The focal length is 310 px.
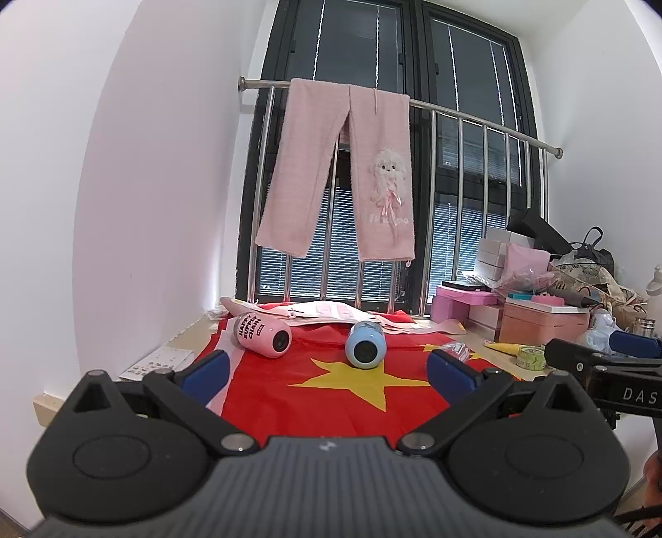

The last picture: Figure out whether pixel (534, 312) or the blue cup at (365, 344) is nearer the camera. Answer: the blue cup at (365, 344)
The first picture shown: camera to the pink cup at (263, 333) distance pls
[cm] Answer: 59.6 cm
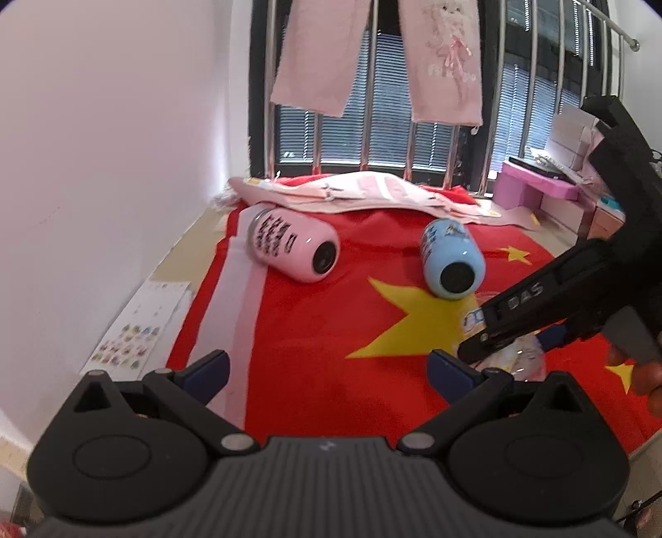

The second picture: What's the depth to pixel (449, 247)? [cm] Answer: 36.3 cm
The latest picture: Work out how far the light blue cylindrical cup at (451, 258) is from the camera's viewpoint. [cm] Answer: 35.8 cm
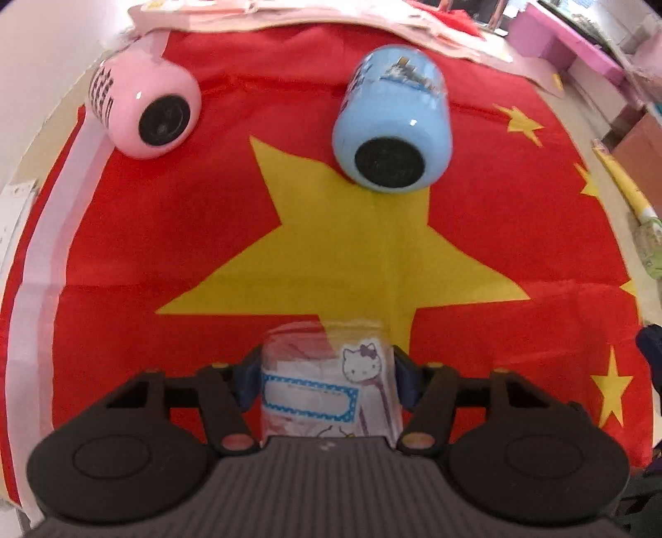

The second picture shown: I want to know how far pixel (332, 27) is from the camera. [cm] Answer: 54.6 cm
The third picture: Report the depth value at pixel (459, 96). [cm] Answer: 29.8 cm
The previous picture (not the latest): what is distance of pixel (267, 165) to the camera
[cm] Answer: 81.3 cm
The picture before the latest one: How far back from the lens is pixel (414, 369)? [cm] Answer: 28.5 cm
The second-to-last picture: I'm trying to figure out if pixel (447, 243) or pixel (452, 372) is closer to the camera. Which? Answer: pixel (452, 372)
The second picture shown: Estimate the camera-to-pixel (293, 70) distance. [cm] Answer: 62.0 cm
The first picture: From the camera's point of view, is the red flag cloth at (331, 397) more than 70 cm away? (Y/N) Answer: N
